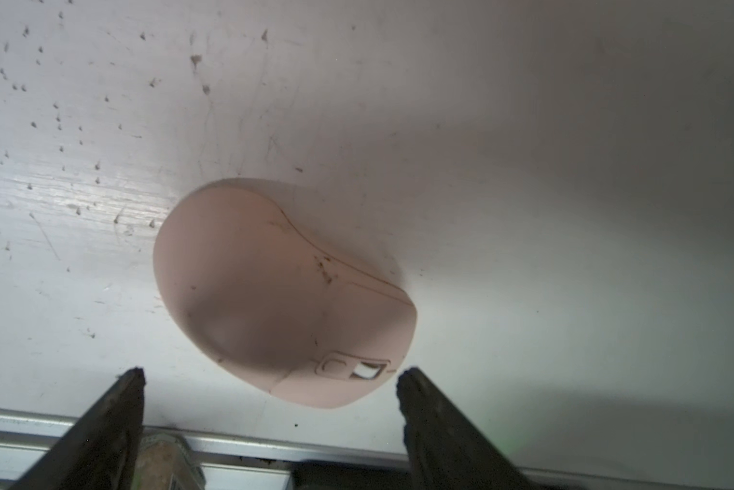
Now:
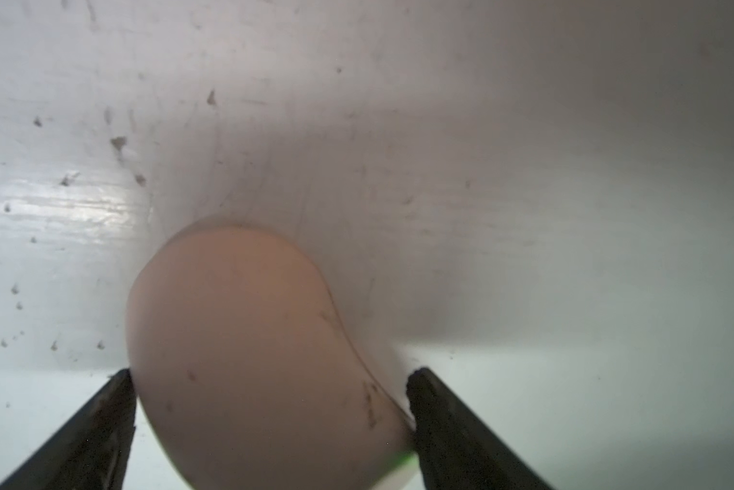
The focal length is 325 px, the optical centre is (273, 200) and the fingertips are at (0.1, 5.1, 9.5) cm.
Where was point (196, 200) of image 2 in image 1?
[243, 111]
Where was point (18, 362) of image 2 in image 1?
[84, 229]
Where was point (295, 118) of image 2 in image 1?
[320, 59]
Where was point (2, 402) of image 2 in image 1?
[66, 266]
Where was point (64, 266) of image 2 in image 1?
[138, 152]
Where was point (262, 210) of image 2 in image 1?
[289, 126]
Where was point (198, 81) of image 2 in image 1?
[257, 22]
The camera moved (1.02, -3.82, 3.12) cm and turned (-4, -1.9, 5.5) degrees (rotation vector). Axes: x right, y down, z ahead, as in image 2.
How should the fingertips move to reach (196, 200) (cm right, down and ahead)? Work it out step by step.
Same point in image 1: (243, 111)
Lens distortion: small, but non-square pixels can throw off triangulation
Depth by eye ≈ 8.9 cm
Right of the camera = (x − centre x) × depth ÷ focal length = (196 − 273) × 8.9 ÷ 325 = -2.1 cm
Down from the camera = (y − centre y) × depth ÷ focal length = (200 − 200) × 8.9 ÷ 325 = 0.0 cm
Offset = (right, down, depth) − fingertips = (-2.1, 0.0, 8.9) − (0.1, 5.1, 9.5) = (-2.2, -5.1, -0.6) cm
Between the fingers? no
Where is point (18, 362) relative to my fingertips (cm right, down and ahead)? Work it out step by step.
Same point in image 1: (84, 229)
Lens distortion: small
With the camera's turn undone = (84, 229) rotated by (4, 1.9, -5.5) degrees = (102, 223)
Parallax in y = 223 − 362 = -139 px
Pixels from centre = 223 − 200 = 23 px
Depth = (focal length × move down − pixels from centre × move ahead) ÷ parallax = (325 × (-3.82) − 23 × 3.12) ÷ (-139) = (-1241.5 − 71.76) ÷ (-139) = -1313.26 ÷ (-139) = 9.4 cm
Right of the camera ≈ -7.4 cm
Down from the camera ≈ 4.4 cm
Offset = (right, down, depth) − fingertips = (-7.4, 4.4, 9.4) − (0.1, 5.1, 9.5) = (-7.5, -0.7, -0.1) cm
Between the fingers? no
